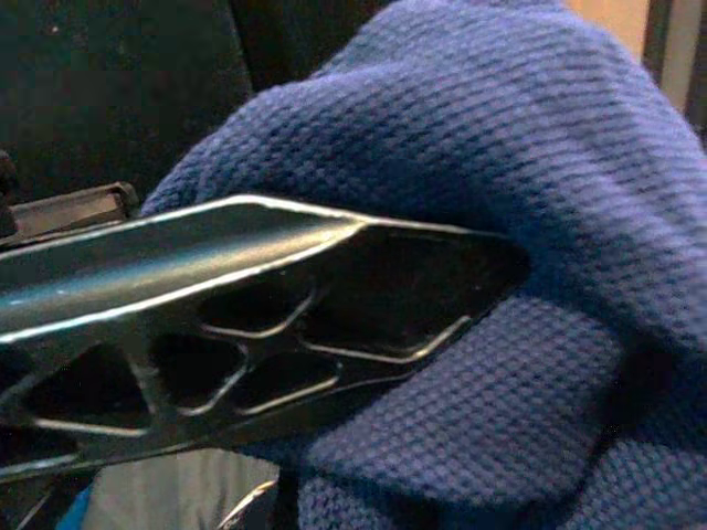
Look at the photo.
Judging from the image, how far is the cloth at (531, 166) from point (556, 200)?
Answer:
0.5 cm
Judging from the image, how far is point (203, 213) from point (587, 80)?
Answer:
5.1 cm
Judging from the image, how far is point (413, 335) from point (458, 21)?
Answer:
4.3 cm
Judging from the image, how far is point (412, 342) from point (49, 35)?
Answer:
32.4 cm
If I'm looking through this camera, how far away is point (458, 21)?
Answer:
6.0 cm
Need the farther of point (49, 35) and point (413, 335) from the camera.
Answer:
Point (49, 35)
distance from camera to the cloth at (531, 166)?
Answer:
5.3 cm
